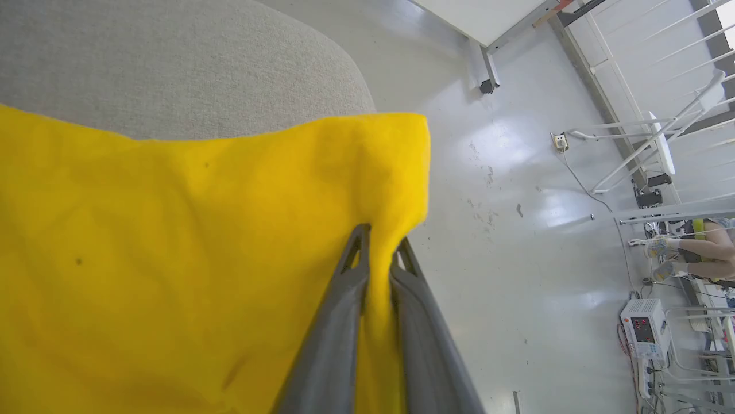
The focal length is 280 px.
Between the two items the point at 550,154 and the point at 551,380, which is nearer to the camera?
the point at 551,380

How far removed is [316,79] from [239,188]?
0.602 ft

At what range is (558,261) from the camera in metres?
1.267

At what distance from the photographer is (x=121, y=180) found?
129 mm

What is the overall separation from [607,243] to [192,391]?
2152mm

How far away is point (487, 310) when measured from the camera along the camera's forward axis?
2.997 ft

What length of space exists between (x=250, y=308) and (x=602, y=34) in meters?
3.481

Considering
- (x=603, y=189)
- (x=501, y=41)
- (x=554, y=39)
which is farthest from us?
(x=554, y=39)

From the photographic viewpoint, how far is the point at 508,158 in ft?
4.106

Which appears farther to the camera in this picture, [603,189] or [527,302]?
[603,189]

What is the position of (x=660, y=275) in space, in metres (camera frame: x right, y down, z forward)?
(2.085, 0.487, 1.941)

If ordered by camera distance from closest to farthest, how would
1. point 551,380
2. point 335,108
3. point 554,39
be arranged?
point 335,108 < point 551,380 < point 554,39

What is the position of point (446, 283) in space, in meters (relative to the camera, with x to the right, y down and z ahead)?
(0.232, 0.228, 0.840)

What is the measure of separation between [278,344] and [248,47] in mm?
227

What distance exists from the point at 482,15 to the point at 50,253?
1.294 meters

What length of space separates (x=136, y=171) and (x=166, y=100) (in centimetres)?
7.3

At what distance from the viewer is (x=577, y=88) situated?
2.177 metres

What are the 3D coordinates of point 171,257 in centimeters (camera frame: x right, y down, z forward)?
(-9.0, 2.3, 12.8)

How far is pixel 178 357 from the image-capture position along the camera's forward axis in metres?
0.125

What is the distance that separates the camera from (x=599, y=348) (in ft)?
4.218

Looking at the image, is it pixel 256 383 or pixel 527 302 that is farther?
pixel 527 302

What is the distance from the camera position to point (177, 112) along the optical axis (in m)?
0.180

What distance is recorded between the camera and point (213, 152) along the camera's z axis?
0.137 m
